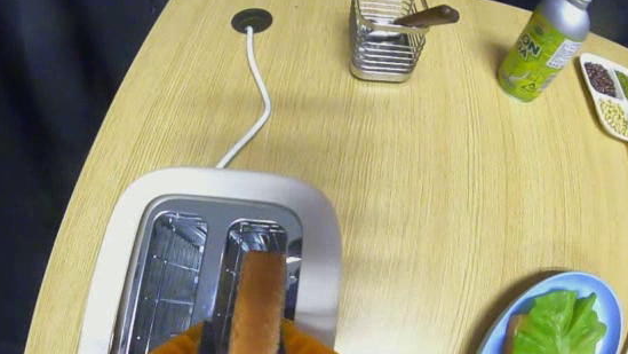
### Guess how far point (428, 311) is from the lens. [inches] A rough figure will do.
Approximately 12 inches

### Guess how far point (475, 270) is from the lens. [inches] A rough figure will do.
Approximately 13 inches

### Guess how far the toast slice @ (254, 328) is from the lens. [inches] A rough figure will do.
Approximately 5 inches

### Guess how far the toaster @ (212, 253) is from the lens. [inches] A rough figure will do.
Approximately 7 inches

